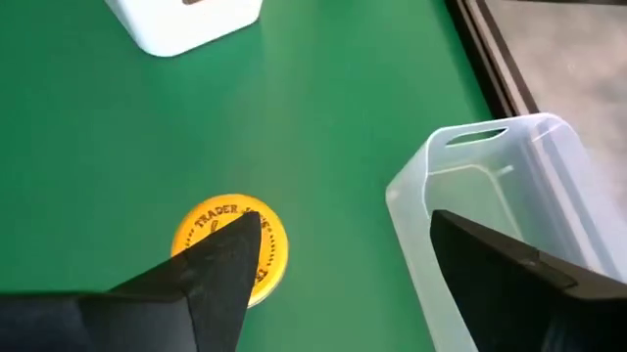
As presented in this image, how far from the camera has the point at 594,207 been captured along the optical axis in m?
0.241

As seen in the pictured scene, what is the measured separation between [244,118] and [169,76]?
75 mm

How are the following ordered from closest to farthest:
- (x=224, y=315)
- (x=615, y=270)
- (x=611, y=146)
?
(x=224, y=315) < (x=615, y=270) < (x=611, y=146)

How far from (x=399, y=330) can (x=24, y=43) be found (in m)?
0.382

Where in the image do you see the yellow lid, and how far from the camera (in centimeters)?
(271, 246), 13.8 centimeters

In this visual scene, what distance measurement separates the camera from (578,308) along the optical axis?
0.053m

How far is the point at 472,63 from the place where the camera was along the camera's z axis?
14.35 inches

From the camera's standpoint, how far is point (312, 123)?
0.966 feet

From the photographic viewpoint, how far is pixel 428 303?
0.788ft

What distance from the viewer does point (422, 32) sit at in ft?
1.213

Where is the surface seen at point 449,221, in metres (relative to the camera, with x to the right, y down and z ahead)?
(0.041, 0.014, 0.094)

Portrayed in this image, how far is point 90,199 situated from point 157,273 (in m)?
0.210

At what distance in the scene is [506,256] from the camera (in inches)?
2.77

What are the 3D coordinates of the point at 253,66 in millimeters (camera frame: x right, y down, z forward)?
(-57, -103, 302)

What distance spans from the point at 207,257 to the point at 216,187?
0.189 meters

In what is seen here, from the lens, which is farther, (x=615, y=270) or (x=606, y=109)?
(x=606, y=109)

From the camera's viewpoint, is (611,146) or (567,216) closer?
(567,216)

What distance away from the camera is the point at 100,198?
9.10 inches
